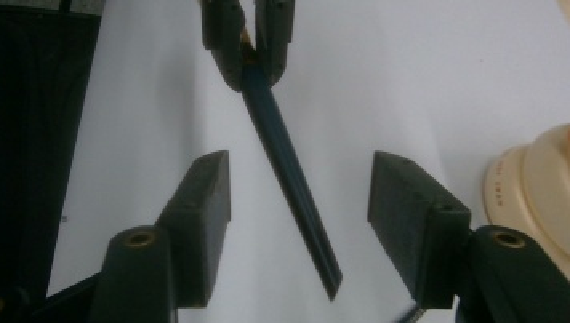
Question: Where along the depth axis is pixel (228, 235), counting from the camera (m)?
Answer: About 0.199 m.

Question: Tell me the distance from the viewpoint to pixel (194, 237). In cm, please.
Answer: About 7.3 cm.

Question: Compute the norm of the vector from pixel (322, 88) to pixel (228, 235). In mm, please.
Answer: About 132 mm.

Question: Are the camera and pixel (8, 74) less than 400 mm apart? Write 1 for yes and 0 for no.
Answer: 1

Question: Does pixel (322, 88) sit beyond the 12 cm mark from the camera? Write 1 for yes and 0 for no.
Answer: 1

